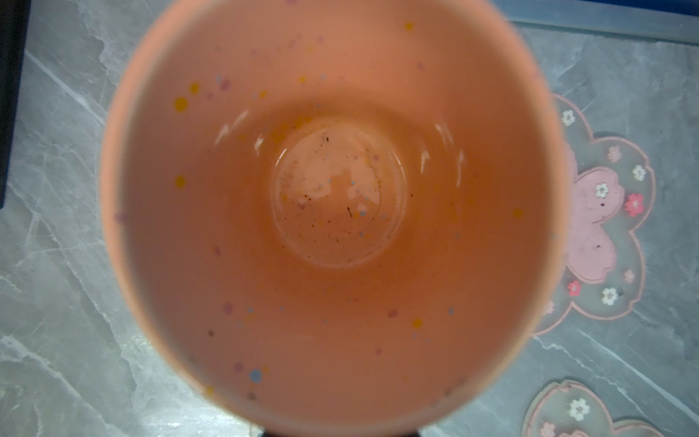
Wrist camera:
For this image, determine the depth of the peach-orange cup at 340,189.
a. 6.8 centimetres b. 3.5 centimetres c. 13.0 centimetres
c

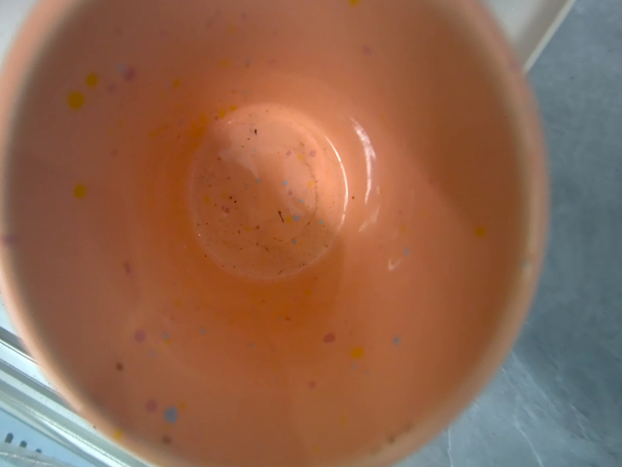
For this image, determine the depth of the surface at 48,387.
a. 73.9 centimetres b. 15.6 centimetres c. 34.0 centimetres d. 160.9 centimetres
b

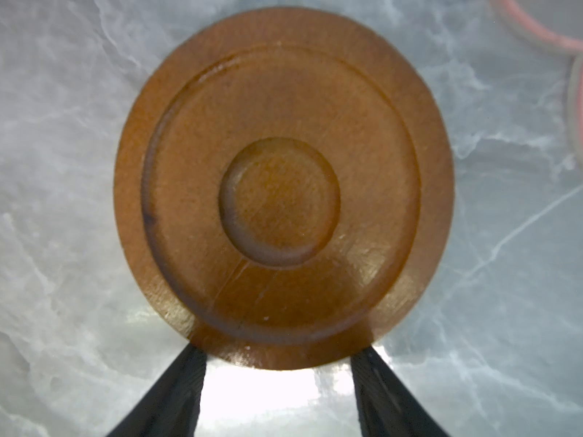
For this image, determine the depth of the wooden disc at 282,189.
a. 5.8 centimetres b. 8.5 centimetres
b

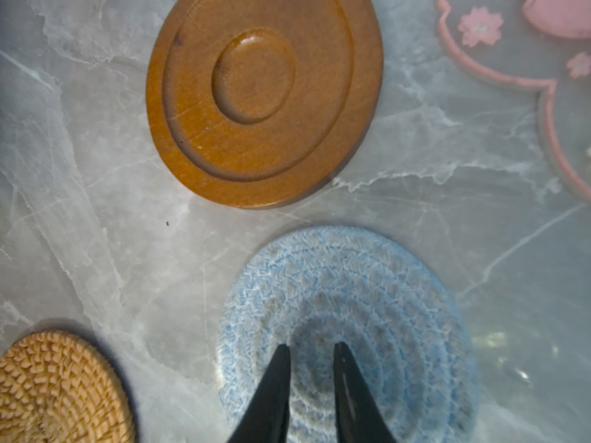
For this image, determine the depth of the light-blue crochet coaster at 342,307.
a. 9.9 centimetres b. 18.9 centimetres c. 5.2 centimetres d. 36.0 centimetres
a

